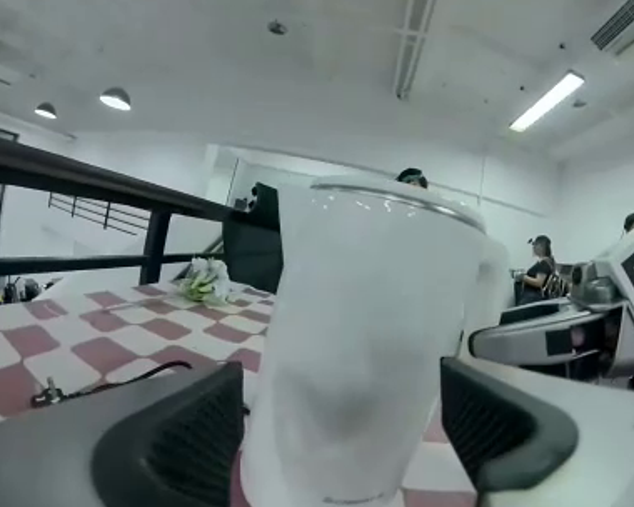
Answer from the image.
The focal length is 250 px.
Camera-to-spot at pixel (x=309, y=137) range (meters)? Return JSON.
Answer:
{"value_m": 3.51}
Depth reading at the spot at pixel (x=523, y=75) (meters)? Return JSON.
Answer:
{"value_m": 1.97}
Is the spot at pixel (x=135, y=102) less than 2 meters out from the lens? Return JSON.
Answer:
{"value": false}
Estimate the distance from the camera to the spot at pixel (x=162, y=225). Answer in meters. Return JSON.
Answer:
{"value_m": 0.76}
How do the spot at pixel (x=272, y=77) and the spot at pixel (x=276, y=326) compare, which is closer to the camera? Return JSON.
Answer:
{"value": "spot at pixel (x=276, y=326)"}
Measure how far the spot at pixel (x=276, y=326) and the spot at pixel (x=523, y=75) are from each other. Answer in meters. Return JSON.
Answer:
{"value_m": 3.67}
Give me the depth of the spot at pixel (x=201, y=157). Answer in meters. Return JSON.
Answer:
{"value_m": 3.90}
